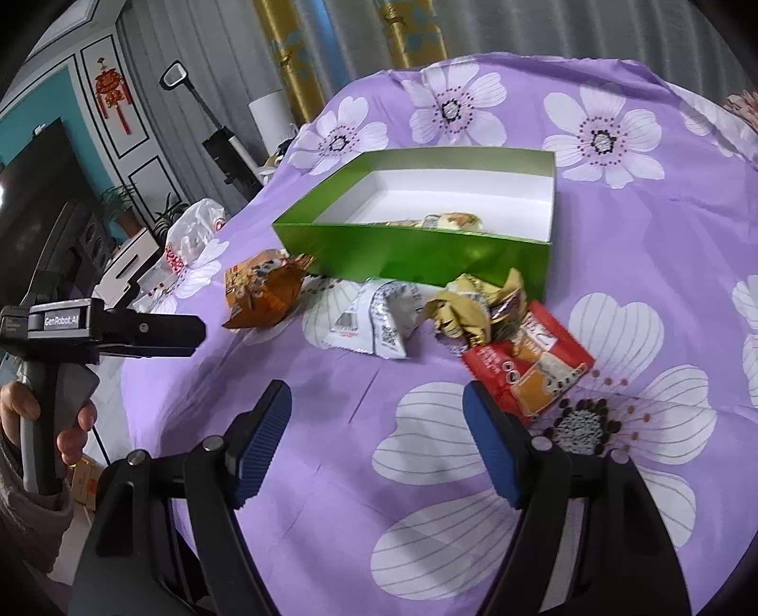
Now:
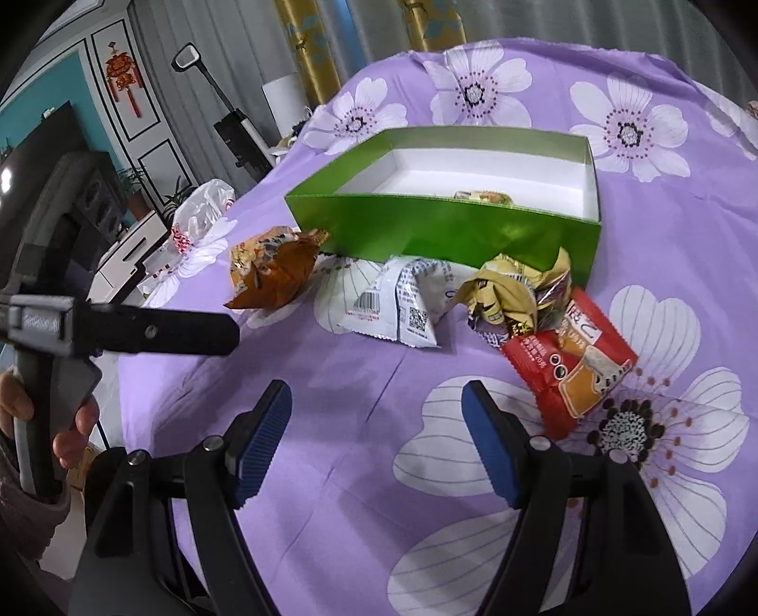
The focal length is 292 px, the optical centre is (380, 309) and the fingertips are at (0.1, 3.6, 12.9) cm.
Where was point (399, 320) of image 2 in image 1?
[374, 336]
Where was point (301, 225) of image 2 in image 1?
[288, 249]
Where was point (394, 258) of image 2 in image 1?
[370, 282]
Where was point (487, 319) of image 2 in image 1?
[447, 334]
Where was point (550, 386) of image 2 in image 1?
[504, 390]
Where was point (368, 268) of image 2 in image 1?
[350, 288]
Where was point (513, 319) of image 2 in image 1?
[471, 332]
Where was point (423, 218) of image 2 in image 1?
[396, 243]
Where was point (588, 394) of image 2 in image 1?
[540, 395]
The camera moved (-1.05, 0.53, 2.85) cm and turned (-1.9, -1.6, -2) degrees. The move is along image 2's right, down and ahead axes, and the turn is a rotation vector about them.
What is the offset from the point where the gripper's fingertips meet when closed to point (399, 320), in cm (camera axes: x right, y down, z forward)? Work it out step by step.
Match in image 1: (374, 336)
Lens distortion: small
With the camera's turn undone = (374, 336) rotated by (1.9, 1.6, 2) degrees = (381, 326)
Parallax in x = 381 − 399 = -18 px
Pixels from centre = 381 − 380 = 1 px
Depth = (focal length × move right − pixels from centre × move ahead) ÷ parallax = (292 × (-1.05) − 1 × 2.85) ÷ (-18) = (-306.6 − 2.85) ÷ (-18) = -309.45 ÷ (-18) = 17.2 cm
Right of the camera = (x − centre x) × depth ÷ focal length = (399 − 380) × 17.2 ÷ 292 = 1.1 cm
Down from the camera = (y − centre y) × depth ÷ focal length = (320 − 309) × 17.2 ÷ 292 = 0.6 cm
From the fingertips = (right, down, depth) − fingertips = (1.1, 0.6, 17.2) − (0.1, 3.6, 12.9) = (1.0, -3.0, 4.3) cm
Is that point where the fingertips would close? no
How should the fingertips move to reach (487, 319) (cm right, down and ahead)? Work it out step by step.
Match in image 1: (447, 334)
Lens distortion: too large to triangulate
Depth ≈ 14.7 cm
Right of the camera ≈ 5.7 cm
Down from the camera ≈ 0.5 cm
From the fingertips = (right, down, depth) − fingertips = (5.7, 0.5, 14.7) − (0.1, 3.6, 12.9) = (5.6, -3.1, 1.8) cm
Is that point where the fingertips would close? no
